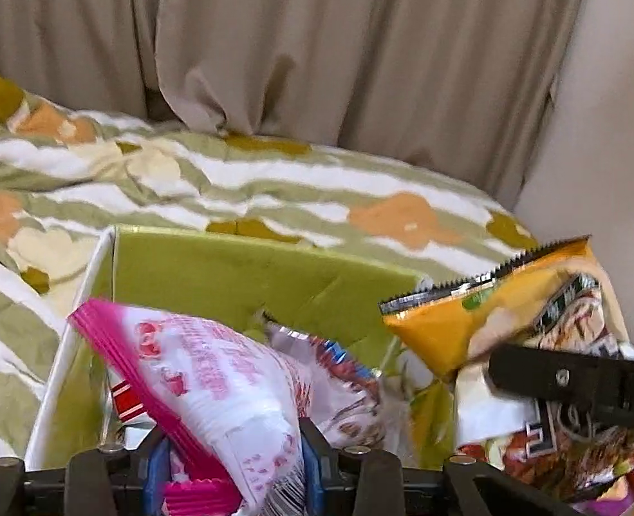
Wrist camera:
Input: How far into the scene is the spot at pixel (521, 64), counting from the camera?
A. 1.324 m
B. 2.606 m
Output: A. 1.324 m
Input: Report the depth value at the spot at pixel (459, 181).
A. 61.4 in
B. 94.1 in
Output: A. 61.4 in
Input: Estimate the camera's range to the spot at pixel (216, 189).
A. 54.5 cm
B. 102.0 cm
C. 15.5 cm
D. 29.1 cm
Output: B. 102.0 cm
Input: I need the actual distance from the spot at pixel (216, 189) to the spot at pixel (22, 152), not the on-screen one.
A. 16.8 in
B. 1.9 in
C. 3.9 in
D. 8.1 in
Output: A. 16.8 in
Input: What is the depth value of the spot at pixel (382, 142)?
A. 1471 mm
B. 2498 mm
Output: A. 1471 mm
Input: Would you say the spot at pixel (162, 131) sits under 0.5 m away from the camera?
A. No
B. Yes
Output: A. No
